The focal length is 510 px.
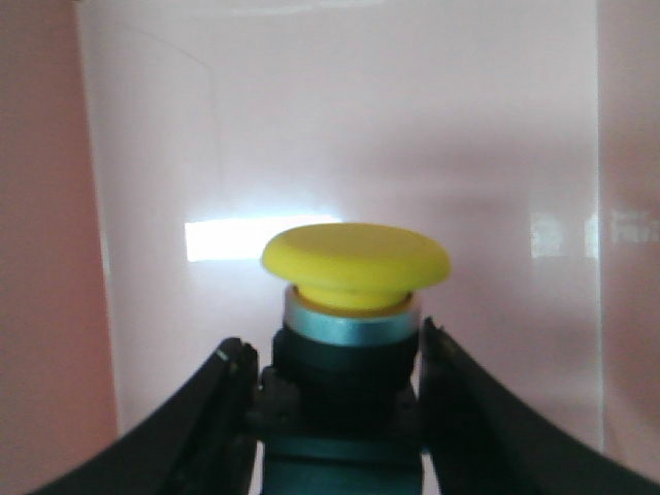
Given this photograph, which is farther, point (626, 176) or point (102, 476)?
point (626, 176)

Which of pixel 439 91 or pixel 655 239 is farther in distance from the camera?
pixel 439 91

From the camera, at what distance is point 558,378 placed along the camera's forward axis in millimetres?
220

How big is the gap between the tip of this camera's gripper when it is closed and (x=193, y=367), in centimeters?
13.7

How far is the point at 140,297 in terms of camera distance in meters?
0.233

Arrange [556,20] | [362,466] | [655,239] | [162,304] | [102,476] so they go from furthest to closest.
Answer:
[162,304]
[556,20]
[655,239]
[362,466]
[102,476]

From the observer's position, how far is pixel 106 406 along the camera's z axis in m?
0.230

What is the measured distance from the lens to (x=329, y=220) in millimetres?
223

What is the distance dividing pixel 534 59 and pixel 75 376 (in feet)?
0.746

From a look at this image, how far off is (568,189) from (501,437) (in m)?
0.166

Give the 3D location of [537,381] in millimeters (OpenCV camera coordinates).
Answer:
(91, 63, 221)

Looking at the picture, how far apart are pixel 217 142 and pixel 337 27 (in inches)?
2.80

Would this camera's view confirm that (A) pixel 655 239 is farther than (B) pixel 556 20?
No

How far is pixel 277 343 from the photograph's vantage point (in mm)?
106

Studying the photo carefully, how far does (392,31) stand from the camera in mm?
212

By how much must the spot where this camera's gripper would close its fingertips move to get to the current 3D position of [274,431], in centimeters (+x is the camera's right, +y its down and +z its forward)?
(-1.3, 0.4, -2.2)

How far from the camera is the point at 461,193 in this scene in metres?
0.217

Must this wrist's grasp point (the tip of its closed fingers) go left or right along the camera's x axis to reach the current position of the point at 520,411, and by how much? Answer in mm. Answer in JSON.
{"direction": "right", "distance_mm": 27}

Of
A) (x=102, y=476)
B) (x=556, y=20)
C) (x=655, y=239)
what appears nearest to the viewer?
(x=102, y=476)

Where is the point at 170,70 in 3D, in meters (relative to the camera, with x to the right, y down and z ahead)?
(-0.068, -0.072, 0.222)

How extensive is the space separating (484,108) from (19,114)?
0.178 m

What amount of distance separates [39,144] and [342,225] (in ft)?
0.447

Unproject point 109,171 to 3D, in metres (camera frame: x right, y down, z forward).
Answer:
(-0.097, -0.029, 0.229)

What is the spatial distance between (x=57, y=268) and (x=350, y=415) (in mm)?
151

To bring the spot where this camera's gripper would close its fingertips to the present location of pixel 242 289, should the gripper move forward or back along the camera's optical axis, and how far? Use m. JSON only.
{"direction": "forward", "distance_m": 0.112}

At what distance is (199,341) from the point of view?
233mm

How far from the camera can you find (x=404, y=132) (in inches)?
8.52
